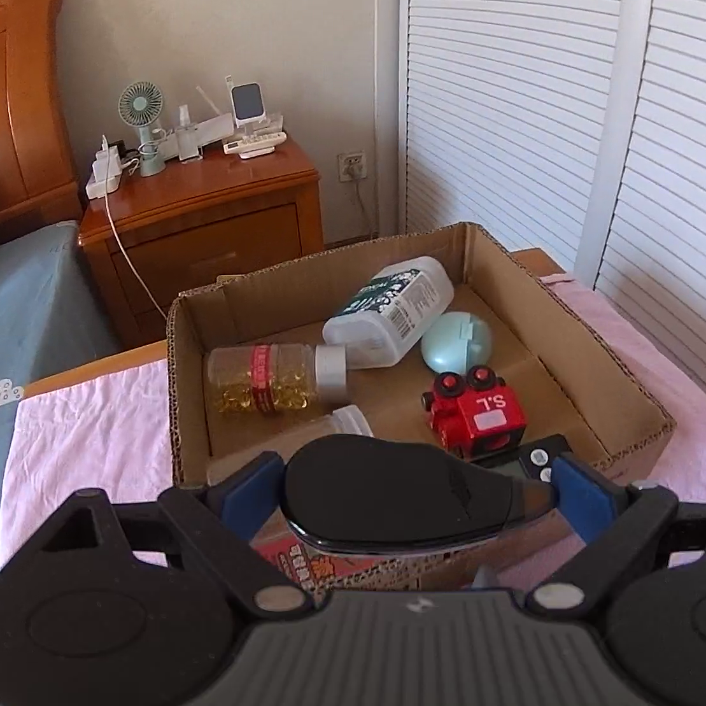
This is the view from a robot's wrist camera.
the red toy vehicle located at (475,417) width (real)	5.4cm.
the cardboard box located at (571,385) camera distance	31.1cm.
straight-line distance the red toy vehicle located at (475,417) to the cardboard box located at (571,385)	8.3cm.
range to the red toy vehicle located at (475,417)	27.0cm.
